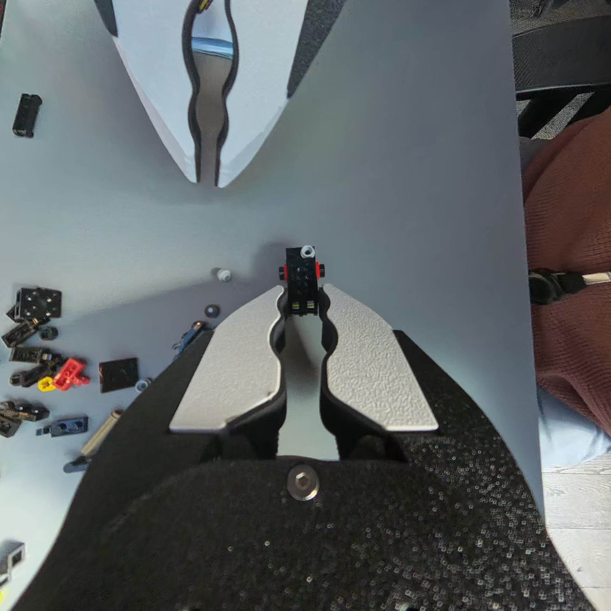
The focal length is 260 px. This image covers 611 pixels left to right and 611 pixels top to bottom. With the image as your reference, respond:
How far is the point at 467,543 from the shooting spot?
42 mm

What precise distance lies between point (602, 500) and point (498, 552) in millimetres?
1358

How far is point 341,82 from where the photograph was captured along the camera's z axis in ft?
0.594

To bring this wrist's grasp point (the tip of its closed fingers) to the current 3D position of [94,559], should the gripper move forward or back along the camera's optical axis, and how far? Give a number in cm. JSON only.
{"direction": "back", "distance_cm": 10.3}

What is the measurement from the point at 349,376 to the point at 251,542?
4.4 centimetres

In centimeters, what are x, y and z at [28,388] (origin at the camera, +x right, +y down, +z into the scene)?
(-15.3, 4.6, 14.1)

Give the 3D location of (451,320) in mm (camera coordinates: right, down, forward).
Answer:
(91, 9, 161)

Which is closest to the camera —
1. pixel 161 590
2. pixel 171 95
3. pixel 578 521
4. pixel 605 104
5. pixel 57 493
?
pixel 161 590

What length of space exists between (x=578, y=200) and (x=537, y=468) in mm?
175

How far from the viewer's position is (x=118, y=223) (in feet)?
0.518

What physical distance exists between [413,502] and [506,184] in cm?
21.3

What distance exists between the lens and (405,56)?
187 mm

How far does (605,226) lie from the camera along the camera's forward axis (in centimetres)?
15.6

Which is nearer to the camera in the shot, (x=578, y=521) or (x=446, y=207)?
(x=446, y=207)

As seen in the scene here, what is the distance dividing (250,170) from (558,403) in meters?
0.350

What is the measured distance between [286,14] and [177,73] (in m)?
0.046

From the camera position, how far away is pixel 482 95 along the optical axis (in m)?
0.186

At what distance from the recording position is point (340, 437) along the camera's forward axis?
0.246ft

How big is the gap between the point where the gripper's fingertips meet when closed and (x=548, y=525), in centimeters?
124.7

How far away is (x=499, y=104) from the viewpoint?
0.185m

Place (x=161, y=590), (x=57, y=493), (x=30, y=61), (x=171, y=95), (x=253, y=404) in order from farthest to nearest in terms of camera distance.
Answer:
(x=30, y=61)
(x=57, y=493)
(x=171, y=95)
(x=253, y=404)
(x=161, y=590)

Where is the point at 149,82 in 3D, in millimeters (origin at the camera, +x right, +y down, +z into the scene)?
(-61, -87, 100)

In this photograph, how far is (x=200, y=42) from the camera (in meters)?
0.175

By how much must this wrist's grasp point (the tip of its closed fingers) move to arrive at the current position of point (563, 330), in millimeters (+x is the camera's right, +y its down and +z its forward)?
(202, 29, 57)

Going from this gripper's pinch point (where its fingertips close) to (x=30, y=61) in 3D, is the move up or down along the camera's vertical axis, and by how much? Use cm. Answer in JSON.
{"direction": "up", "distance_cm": 15.2}

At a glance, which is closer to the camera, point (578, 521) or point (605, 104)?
point (605, 104)

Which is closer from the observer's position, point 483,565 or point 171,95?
point 483,565
